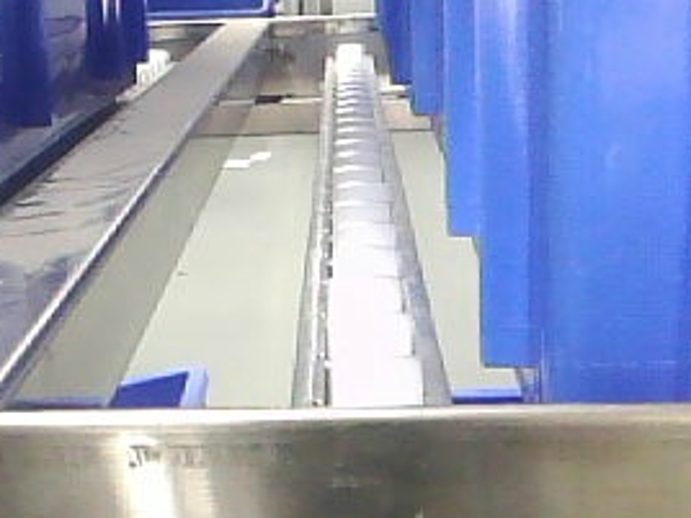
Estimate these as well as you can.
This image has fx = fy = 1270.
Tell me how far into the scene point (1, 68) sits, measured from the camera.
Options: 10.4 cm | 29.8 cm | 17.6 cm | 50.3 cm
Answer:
50.3 cm
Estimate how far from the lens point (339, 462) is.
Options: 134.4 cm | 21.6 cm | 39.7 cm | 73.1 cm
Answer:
21.6 cm
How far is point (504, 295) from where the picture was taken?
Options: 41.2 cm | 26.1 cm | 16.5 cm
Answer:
26.1 cm
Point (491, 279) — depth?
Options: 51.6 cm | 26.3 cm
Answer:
26.3 cm
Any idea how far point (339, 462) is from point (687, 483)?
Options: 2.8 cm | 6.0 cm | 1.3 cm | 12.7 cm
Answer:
6.0 cm
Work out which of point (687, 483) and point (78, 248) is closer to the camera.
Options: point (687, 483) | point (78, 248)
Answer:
point (687, 483)
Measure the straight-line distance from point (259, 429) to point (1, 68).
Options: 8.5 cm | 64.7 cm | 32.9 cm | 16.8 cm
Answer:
32.9 cm
